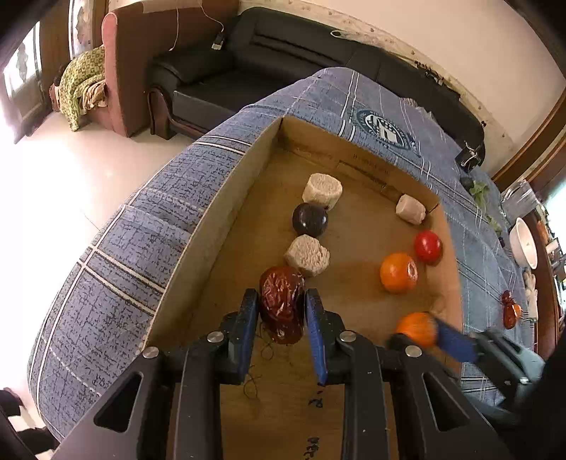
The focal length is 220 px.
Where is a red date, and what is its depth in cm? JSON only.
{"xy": [281, 304], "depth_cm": 10.8}
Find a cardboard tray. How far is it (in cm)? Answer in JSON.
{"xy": [198, 248], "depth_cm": 11.0}
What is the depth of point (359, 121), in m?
0.305
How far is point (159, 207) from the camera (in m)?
0.142
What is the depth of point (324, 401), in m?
0.107
